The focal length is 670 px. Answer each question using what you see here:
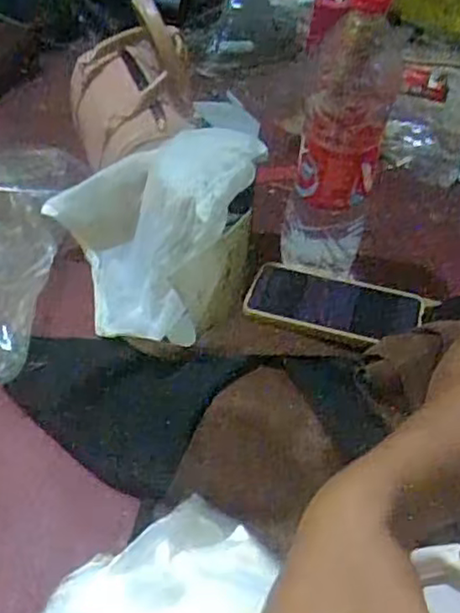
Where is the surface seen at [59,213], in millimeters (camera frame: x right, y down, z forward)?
(-195, -106, 779)

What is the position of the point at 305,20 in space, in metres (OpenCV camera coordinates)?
(0.136, -0.515, 1.236)

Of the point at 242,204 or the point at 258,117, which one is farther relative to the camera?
the point at 258,117

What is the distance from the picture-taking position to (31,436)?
627 mm

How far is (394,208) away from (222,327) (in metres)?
0.41

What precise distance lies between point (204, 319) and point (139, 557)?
0.23 m

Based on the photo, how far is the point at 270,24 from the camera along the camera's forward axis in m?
1.18

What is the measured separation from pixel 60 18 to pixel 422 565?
3.672 feet

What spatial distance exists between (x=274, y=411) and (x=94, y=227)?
337 millimetres

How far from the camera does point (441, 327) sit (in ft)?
1.89

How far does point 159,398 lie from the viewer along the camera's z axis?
0.64m

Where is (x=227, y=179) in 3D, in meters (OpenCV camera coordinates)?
(-0.002, -0.121, 0.647)

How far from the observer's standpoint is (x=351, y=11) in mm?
1216

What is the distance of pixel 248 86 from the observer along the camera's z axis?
1.14 meters

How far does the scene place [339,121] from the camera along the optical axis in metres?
0.66

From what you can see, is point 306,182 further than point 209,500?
Yes

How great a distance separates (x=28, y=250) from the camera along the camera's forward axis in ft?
2.59

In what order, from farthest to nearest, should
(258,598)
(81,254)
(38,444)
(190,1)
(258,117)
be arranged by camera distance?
(190,1) → (258,117) → (81,254) → (38,444) → (258,598)

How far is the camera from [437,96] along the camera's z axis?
3.625 feet

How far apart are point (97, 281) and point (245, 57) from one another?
557 millimetres

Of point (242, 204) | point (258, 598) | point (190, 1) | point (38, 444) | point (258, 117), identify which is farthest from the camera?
point (190, 1)

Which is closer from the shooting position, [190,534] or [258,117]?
[190,534]

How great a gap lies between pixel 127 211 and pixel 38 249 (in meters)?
0.11
